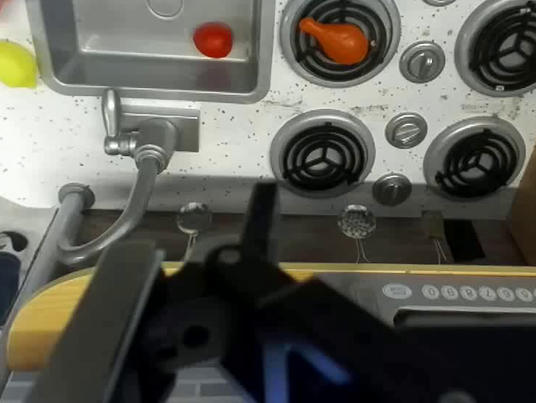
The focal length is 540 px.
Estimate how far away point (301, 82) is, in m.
0.60
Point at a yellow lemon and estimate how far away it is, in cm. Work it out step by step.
Position in the image: (9, 59)
Endpoints: (10, 86), (12, 42)
Size in the image = sqrt((12 - 10)^2 + (86 - 42)^2) = 44 px
Physical size ≈ 4.6 cm
Depth = focal length * physical size / size in the image = 540 * 4.6 / 44 = 56.5 cm
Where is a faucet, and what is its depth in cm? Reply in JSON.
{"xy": [146, 143], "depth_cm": 58.3}
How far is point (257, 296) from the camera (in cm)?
9.6
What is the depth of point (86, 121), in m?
0.62
